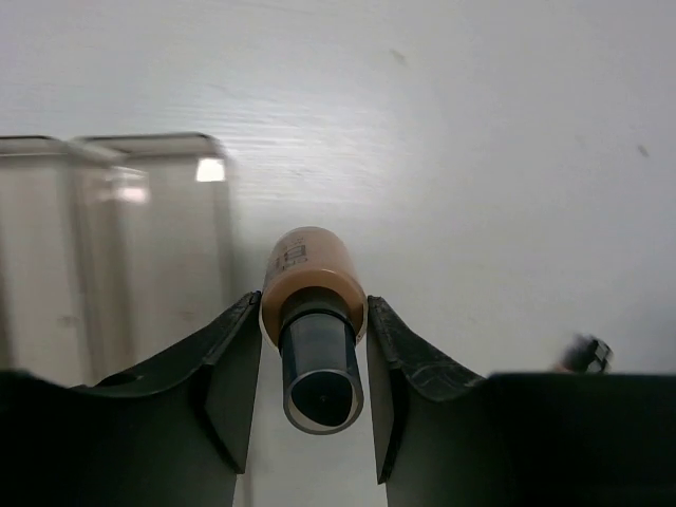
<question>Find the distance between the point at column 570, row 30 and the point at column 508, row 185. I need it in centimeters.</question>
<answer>A string stretched from the point at column 570, row 30 to the point at column 508, row 185 would measure 12.1 cm.</answer>
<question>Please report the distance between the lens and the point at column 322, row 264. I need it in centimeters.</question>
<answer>Along the camera's viewing axis, the point at column 322, row 264 is 14.0 cm out.</answer>
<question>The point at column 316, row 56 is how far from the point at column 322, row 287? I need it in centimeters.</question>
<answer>The segment joining the point at column 322, row 287 and the point at column 316, row 56 has a length of 20.5 cm.</answer>
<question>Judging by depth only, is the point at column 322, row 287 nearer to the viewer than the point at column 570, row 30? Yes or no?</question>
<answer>Yes</answer>
